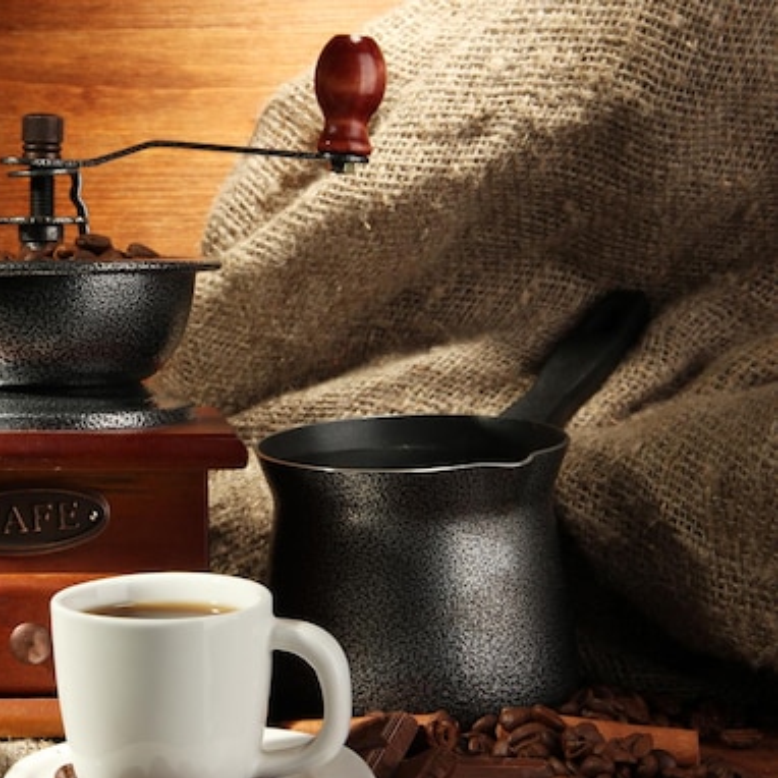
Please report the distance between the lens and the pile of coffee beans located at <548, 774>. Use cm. Approx. 81.3 centimetres
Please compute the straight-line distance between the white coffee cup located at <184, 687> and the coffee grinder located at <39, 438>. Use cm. Approx. 12.9 centimetres
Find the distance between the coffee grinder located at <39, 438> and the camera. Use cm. Approx. 86.3 centimetres
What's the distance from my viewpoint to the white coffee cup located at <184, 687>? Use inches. Approx. 30.2 inches
